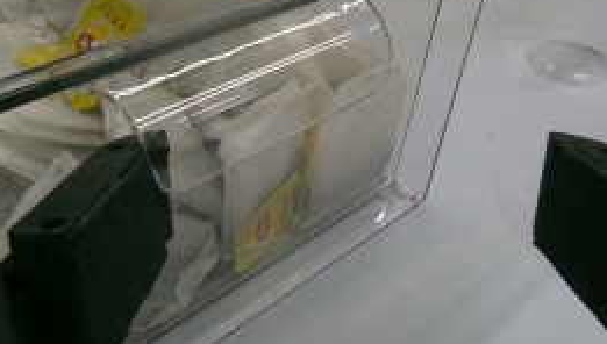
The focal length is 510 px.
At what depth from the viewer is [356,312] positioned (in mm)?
176

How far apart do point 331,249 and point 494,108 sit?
0.407ft

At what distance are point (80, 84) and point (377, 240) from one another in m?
0.140

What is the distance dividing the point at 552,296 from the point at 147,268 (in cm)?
15.2

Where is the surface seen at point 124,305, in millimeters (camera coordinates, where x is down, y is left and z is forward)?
(20, 27, 79)

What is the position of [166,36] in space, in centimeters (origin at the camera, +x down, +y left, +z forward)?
(-2.3, 2.3, 8.4)

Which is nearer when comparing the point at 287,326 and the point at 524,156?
the point at 287,326

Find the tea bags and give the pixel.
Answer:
(101,17)

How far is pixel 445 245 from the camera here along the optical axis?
0.196 meters

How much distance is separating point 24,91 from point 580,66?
0.273 m

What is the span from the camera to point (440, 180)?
219 mm

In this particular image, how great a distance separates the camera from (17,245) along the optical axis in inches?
2.55

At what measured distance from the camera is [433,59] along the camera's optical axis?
0.151 meters

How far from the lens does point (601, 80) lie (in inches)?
10.65

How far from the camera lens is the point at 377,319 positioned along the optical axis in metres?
0.174

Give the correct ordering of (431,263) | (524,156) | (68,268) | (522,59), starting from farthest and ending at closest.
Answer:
(522,59) → (524,156) → (431,263) → (68,268)

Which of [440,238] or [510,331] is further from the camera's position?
[440,238]

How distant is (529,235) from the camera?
200mm

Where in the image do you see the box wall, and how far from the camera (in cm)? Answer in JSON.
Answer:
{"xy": [440, 29], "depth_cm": 14.3}
